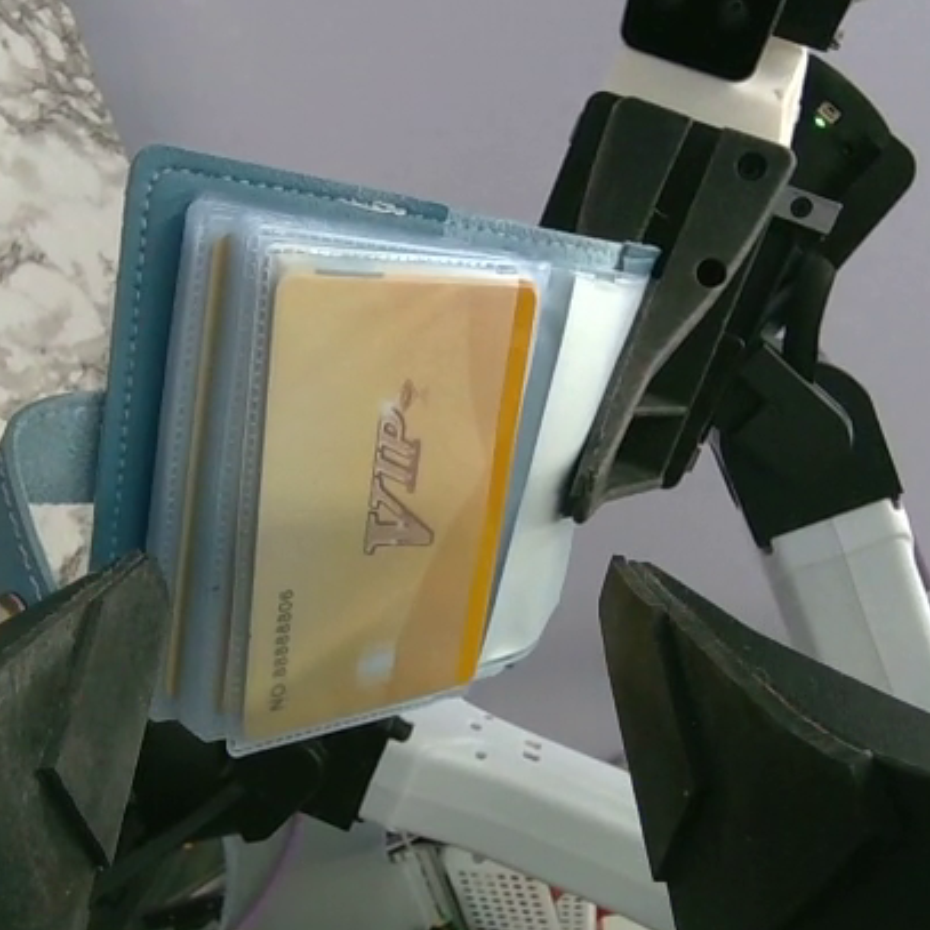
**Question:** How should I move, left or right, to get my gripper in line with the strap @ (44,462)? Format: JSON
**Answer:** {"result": "left"}

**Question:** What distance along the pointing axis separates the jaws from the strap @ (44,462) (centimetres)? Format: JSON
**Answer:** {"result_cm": 1.6}

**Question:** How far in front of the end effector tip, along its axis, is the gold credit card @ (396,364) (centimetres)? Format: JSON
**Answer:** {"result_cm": 3.2}

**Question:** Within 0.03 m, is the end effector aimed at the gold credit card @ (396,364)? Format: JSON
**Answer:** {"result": true}

